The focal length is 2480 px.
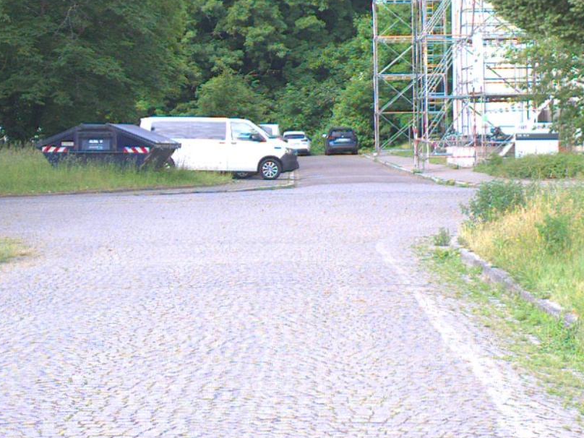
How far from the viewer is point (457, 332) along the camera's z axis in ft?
60.0

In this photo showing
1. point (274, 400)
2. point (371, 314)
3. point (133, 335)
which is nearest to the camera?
point (274, 400)

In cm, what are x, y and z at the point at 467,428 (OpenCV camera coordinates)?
(88, 104, 1236)

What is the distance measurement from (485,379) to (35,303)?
730 cm

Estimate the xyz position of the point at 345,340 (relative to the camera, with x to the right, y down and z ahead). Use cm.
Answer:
(37, 84, 1723)

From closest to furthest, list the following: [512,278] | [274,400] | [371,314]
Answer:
[274,400]
[371,314]
[512,278]

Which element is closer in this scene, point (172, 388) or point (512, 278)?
point (172, 388)

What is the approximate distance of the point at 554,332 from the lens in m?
18.8

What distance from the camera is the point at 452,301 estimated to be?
21139mm

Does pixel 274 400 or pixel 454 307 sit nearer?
pixel 274 400

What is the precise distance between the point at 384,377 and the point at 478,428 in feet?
8.10

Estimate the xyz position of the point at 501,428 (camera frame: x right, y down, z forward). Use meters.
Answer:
(1.03, 1.02, 12.20)

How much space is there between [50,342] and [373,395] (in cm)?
390

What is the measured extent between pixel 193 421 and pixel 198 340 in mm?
4523

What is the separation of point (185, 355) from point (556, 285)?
7027 mm

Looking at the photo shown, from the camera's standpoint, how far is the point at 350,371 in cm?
1491

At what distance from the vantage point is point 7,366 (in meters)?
15.4

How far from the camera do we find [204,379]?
14330mm

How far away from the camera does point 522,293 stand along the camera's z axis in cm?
2288

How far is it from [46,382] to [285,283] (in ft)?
31.4

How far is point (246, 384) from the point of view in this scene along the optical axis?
14.3 meters

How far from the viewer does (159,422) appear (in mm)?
12425

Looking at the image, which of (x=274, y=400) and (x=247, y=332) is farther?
(x=247, y=332)
